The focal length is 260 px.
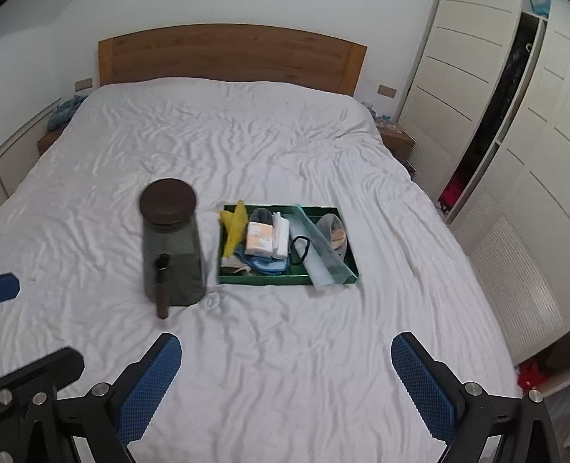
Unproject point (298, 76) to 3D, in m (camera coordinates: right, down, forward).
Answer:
(0.088, -1.060, 1.548)

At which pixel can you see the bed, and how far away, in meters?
(282,151), 0.971 meters

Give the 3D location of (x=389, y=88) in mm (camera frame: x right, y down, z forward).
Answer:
(820, -1164, 1745)

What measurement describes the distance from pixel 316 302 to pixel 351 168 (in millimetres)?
639

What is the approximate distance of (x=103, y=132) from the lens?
868 millimetres

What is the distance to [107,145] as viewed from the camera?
79.6cm

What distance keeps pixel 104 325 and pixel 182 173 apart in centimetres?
50.3

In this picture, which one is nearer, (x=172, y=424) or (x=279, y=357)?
(x=172, y=424)

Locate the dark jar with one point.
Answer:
(172, 243)

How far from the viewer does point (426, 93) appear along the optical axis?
4.956ft

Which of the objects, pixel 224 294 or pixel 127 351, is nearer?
pixel 127 351

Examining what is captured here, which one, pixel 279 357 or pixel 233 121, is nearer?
pixel 279 357

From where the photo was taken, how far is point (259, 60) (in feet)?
4.67

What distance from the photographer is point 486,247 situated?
106.6 cm

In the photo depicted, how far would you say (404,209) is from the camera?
0.83m

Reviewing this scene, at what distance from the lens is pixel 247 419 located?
1.070 feet

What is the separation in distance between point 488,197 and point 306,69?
4.493 feet

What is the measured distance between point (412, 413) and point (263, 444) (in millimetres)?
285

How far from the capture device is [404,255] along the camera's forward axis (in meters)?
0.67
